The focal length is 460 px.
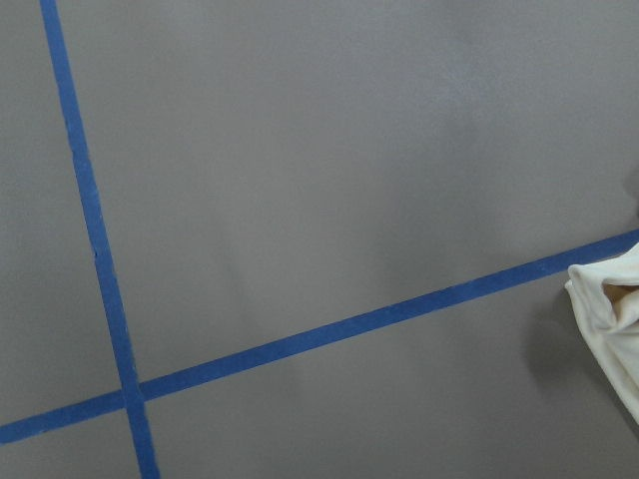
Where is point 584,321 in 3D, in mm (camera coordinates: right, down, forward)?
(144, 43, 253)

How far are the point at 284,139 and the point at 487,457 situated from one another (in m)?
0.208

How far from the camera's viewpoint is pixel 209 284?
26.0cm

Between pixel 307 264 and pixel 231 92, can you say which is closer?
pixel 307 264

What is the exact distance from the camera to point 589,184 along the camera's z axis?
27.0 cm

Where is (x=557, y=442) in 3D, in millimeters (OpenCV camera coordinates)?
(125, 106, 244)

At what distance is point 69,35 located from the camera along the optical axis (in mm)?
290

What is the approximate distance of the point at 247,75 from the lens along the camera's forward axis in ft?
0.931

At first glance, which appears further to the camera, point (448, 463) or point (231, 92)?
point (231, 92)

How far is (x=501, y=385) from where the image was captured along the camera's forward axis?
0.249m

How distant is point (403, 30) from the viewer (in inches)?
11.38

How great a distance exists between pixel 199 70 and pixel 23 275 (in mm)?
157

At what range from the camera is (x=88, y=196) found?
0.270 m

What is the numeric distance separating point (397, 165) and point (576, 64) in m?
0.130

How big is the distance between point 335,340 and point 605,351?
0.145m

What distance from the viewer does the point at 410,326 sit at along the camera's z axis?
255 mm

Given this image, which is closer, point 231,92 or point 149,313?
point 149,313

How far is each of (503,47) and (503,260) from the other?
0.134 meters

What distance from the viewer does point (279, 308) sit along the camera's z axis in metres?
0.257

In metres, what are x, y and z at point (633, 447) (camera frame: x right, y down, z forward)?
(0.166, 0.109, 0.243)

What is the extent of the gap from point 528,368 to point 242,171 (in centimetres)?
19.4
